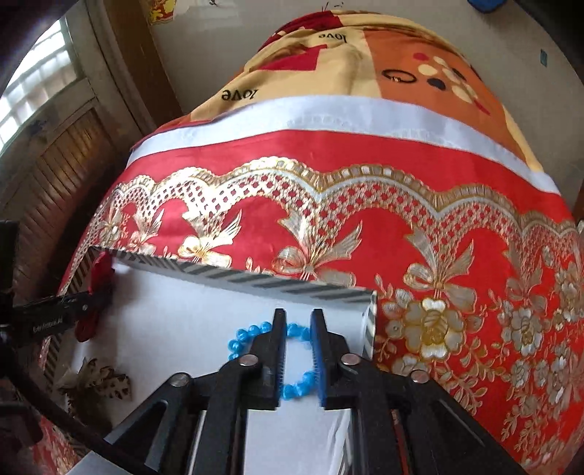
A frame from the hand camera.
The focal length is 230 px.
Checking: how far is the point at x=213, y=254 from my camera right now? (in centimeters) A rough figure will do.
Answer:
Its depth is about 20 cm.
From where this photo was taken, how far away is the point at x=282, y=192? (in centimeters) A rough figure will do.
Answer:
I'd estimate 19 cm.
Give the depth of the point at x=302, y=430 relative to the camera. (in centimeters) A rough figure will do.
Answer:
About 11 cm.
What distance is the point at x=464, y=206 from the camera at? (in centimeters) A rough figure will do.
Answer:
Looks like 16 cm.
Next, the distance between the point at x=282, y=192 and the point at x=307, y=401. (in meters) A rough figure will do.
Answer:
About 0.16 m.
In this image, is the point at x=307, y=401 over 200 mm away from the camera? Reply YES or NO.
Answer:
NO
